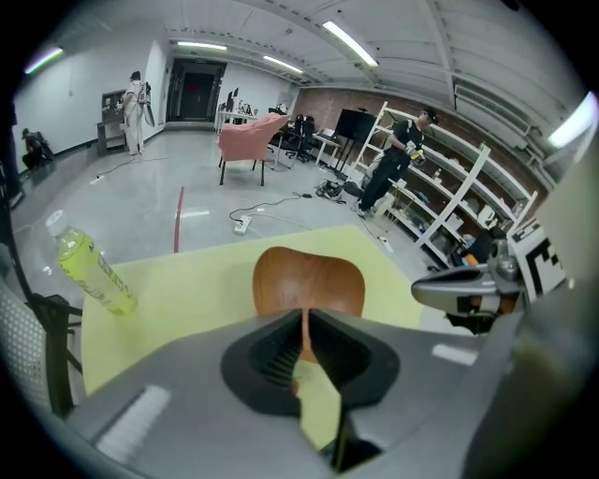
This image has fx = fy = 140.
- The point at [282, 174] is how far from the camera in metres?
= 2.14
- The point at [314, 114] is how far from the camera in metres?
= 3.93
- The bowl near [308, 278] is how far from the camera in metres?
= 0.34
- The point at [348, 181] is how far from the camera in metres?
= 2.91
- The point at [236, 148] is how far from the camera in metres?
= 1.20
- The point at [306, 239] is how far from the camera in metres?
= 0.48
